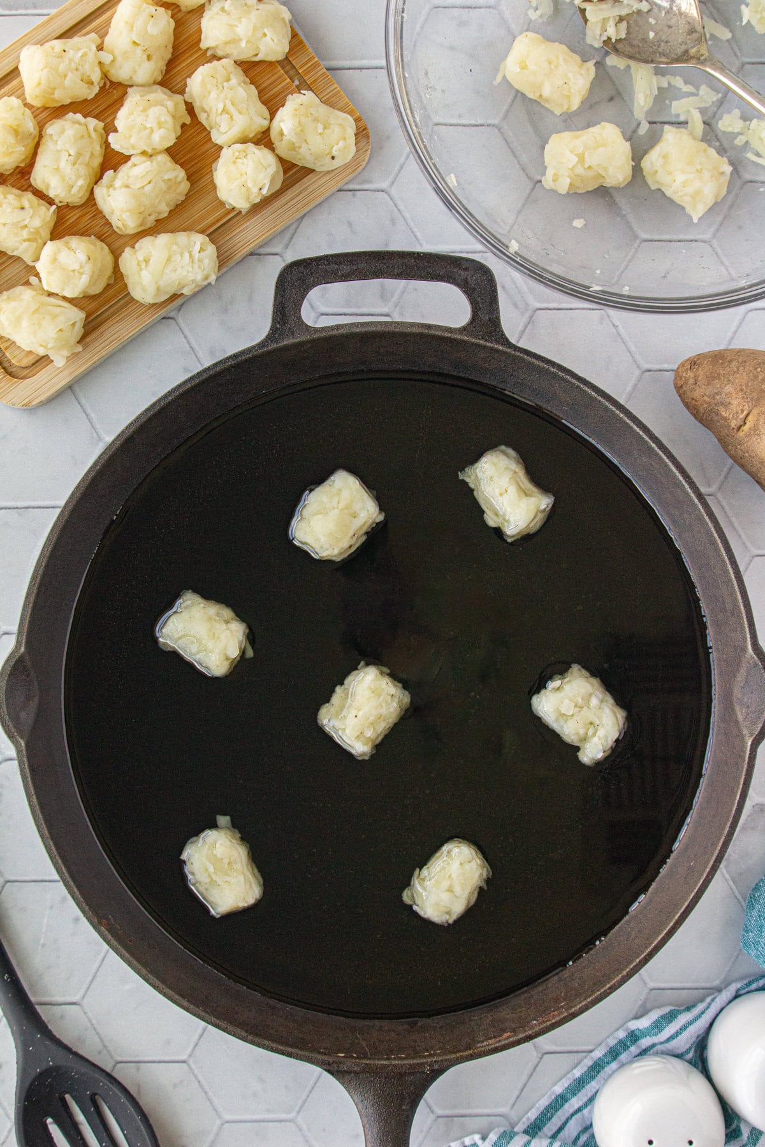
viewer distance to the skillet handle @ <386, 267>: 490 mm.
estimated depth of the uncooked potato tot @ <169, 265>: 513 mm.
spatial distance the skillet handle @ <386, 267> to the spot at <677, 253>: 133 mm.
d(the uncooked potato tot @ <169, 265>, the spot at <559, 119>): 180 mm.
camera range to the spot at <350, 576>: 532 mm.
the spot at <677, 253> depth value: 519 mm.
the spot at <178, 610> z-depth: 524 mm.
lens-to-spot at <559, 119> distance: 505 mm.
